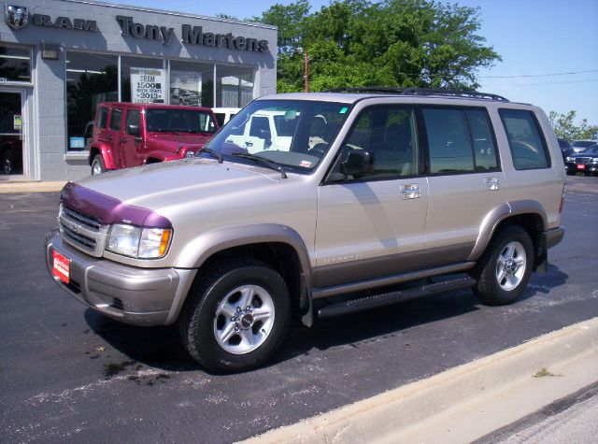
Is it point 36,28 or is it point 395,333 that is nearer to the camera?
point 395,333

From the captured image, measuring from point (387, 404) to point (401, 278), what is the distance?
1646 mm

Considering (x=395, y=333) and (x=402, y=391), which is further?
(x=395, y=333)

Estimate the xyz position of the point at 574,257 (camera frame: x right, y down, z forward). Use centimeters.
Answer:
(388, 50, 929)

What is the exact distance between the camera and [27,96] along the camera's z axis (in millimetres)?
16719

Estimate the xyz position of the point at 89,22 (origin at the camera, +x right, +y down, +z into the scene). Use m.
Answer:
(-5.43, -5.15, 17.06)

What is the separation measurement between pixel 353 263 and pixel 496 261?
6.46 ft

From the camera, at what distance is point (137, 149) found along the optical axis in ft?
41.1

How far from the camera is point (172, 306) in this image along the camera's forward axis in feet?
13.6

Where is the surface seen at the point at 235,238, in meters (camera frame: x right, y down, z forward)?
(-0.41, 0.11, 4.32)

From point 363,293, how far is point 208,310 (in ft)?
6.72

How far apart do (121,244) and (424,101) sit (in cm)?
298

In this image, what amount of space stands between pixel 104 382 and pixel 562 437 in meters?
2.93

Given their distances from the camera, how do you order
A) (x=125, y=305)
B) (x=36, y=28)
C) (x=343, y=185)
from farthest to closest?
(x=36, y=28) → (x=343, y=185) → (x=125, y=305)

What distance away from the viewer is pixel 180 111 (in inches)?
514

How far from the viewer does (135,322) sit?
4.15 m

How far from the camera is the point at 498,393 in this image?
4.59 metres

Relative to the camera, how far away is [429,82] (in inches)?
1578

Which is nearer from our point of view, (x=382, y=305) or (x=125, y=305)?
(x=125, y=305)

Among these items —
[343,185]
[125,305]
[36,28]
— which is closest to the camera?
[125,305]

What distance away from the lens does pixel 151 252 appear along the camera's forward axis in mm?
4105

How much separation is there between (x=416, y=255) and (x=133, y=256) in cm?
245

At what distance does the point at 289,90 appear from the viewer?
3422 cm
